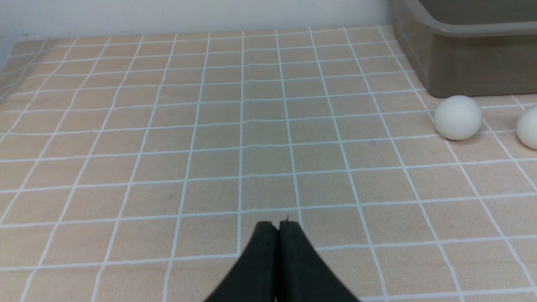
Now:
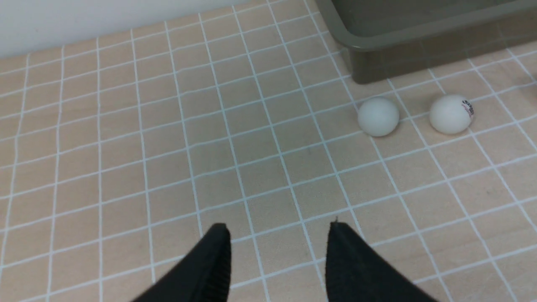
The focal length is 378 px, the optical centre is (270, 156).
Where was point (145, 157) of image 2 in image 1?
[196, 124]
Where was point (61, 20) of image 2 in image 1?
[150, 12]
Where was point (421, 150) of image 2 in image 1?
[507, 161]
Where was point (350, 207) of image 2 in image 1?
[418, 201]
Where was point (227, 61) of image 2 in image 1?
[296, 64]
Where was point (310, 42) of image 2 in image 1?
[383, 60]
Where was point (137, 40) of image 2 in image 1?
[213, 40]
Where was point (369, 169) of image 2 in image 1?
[443, 169]
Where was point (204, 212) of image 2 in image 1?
[248, 177]
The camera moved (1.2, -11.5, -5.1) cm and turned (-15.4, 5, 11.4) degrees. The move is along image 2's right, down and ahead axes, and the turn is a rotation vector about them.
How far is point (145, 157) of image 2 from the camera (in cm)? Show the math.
In image 1: (196, 124)
Lens distortion: small
Without the rotation = (196, 124) rotated by (15.4, -5, -11.4) degrees = (140, 36)
Parallax in y = 36 - 157 = -121 px
Pixels from centre = 36 - 156 = -120 px
Depth = (focal length * move down - pixels from centre * move ahead) / parallax = (378 * (-11.5) - (-120) * (-5.1)) / (-121) = (-4347 - 612) / (-121) = -4959 / (-121) = 41.0 cm
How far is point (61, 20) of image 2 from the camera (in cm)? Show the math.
In image 1: (150, 12)
Lens distortion: small
Without the rotation = (150, 12) rotated by (15.4, -5, -11.4) degrees = (48, -92)
Parallax in y = -92 - 20 = -112 px
Pixels from centre = -92 - 156 = -248 px
Depth = (focal length * move down - pixels from centre * move ahead) / parallax = (378 * (-11.5) - (-248) * (-5.1)) / (-112) = (-4347 - 1264.8) / (-112) = -5611.8 / (-112) = 50.1 cm
